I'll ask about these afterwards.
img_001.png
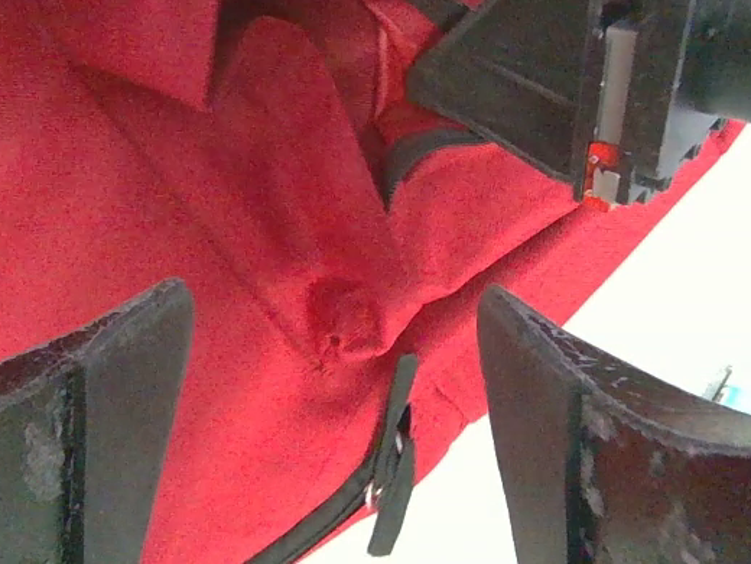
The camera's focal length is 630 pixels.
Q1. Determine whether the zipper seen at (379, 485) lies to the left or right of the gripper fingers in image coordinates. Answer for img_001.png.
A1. right

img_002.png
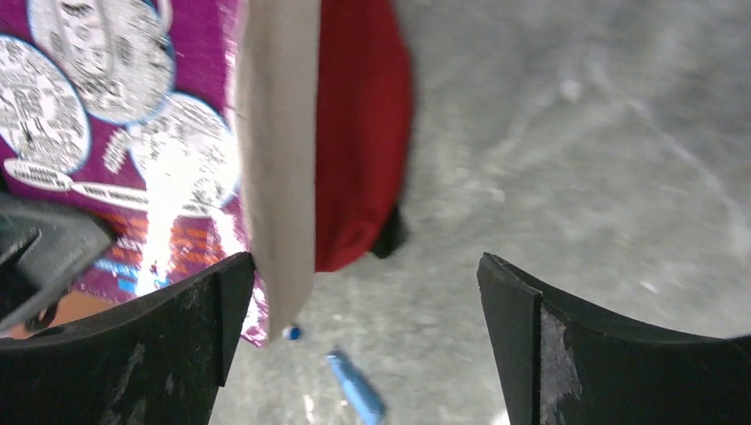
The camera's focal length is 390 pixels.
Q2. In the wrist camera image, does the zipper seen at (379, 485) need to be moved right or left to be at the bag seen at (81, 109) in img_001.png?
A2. left

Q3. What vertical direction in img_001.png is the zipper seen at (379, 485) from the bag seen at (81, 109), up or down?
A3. down

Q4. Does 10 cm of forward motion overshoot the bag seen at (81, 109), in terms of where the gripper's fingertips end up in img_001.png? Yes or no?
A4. Yes

